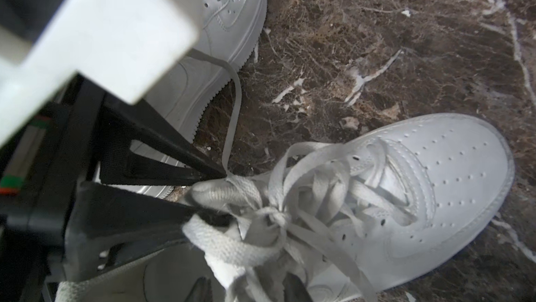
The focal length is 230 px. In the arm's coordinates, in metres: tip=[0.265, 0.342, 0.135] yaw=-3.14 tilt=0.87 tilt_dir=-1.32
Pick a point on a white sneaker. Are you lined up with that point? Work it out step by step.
White sneaker: at (379, 231)
Spot straight below the gripper: (250, 285)
Offset right in the image: about 0.067 m
Offset up in the image: about 0.025 m
Image right, in the arm's axes = (cos(yaw), sin(yaw)) = (cos(-3.14), sin(-3.14)) = (-1.000, -0.002)
Image up, in the arm's axes = (-sin(yaw), cos(yaw)) = (0.002, -1.000)
Move = offset right * image right + offset up * image up = 0.067 * (-1.000, -0.002) + 0.025 * (0.002, -1.000) = (-0.067, -0.025) m
New position = tip + move = (0.265, 0.342) + (-0.067, -0.025) = (0.198, 0.317) m
Distance to move = sqrt((-0.067)^2 + (-0.025)^2) = 0.072 m
Lined up (within 0.02 m)? 0.072 >= 0.02, so no
